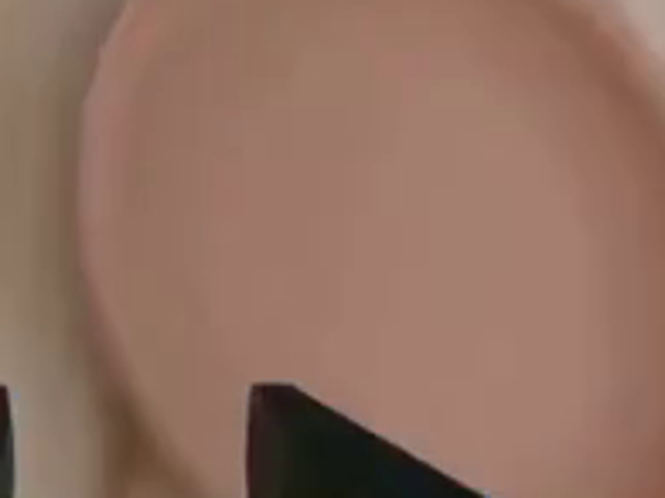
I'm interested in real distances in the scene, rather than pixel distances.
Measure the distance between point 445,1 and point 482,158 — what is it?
0.157 ft

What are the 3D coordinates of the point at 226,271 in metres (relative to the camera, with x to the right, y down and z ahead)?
(-0.026, 0.005, 0.272)

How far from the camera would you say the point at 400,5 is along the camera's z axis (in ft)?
1.076

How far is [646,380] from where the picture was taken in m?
0.334

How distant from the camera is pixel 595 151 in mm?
350

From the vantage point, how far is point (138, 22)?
279mm

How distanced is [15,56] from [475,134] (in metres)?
0.134

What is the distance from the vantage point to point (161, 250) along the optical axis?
0.866ft

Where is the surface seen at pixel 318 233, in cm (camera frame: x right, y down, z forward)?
(-0.5, -0.4, 29.0)

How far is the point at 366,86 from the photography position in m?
0.313

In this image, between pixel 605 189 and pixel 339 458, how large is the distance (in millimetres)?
269

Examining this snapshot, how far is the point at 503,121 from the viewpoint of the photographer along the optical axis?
1.099 ft

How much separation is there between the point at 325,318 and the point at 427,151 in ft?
0.202

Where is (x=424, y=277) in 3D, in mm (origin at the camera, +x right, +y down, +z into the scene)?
(22, 7, 303)

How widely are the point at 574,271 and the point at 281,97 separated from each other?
0.097m

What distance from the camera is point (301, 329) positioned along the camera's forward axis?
0.278 meters

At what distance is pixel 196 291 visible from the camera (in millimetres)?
266
